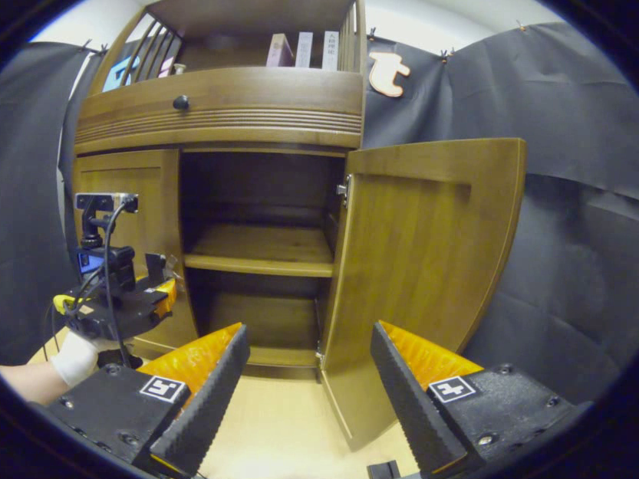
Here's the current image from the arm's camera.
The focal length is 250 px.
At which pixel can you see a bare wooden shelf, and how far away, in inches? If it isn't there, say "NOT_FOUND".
(x=261, y=251), 16 inches
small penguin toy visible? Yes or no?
No.
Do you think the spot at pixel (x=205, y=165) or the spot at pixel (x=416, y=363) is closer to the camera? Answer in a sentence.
The nearer to the camera, of the spot at pixel (x=205, y=165) and the spot at pixel (x=416, y=363), is the spot at pixel (x=416, y=363).
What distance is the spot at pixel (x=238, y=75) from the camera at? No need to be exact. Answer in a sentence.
Seen from the camera, the spot at pixel (x=238, y=75) lies at a depth of 10 inches.
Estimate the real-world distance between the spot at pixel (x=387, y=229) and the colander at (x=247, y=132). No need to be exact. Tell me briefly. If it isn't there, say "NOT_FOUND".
NOT_FOUND
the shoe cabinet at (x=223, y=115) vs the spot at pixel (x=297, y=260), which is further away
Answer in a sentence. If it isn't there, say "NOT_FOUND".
Comparing how far the shoe cabinet at (x=223, y=115) and the spot at pixel (x=297, y=260) are from the camera, the farther is the spot at pixel (x=297, y=260).
